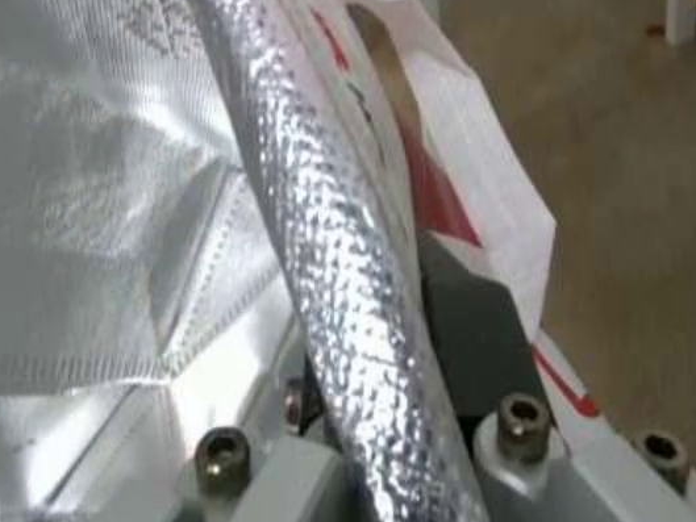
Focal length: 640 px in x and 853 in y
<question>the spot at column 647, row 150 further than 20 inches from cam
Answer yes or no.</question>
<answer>Yes</answer>
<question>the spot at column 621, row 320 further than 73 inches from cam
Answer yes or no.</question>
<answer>No</answer>
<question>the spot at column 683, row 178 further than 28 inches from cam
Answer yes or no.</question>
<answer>Yes</answer>
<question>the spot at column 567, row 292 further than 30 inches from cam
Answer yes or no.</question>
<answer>Yes</answer>
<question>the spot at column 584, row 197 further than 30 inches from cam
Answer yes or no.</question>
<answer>Yes</answer>
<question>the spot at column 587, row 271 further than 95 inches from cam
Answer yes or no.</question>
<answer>No</answer>
